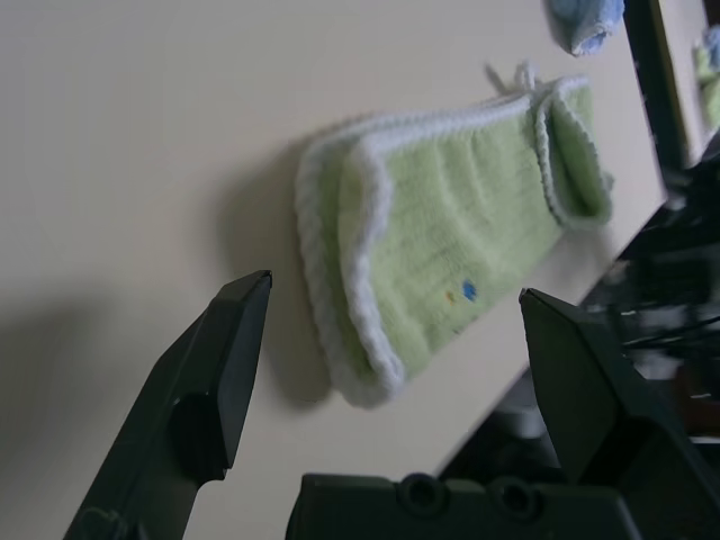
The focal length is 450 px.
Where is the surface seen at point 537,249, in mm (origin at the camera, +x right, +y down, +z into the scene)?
(121, -16, 303)

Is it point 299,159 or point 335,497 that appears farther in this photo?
point 299,159

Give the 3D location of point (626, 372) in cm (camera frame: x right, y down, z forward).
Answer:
(5.0, 1.9, 8.3)

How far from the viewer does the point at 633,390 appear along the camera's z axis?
80mm

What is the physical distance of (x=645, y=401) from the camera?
0.077 m

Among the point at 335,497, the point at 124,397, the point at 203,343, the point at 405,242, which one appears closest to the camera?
the point at 335,497

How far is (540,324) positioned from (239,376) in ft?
0.238

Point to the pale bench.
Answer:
(136, 135)

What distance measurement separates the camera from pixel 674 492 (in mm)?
69

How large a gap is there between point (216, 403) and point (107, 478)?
0.019 m

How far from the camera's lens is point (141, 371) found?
0.142 m

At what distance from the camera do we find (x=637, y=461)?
0.255 feet

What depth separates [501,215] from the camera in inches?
10.54

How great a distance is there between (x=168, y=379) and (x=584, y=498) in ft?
0.218

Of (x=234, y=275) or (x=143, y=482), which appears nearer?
(x=143, y=482)

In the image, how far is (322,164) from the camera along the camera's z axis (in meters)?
0.179

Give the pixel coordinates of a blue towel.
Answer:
(585, 20)

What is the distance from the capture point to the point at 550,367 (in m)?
0.104

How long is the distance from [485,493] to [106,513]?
0.162ft
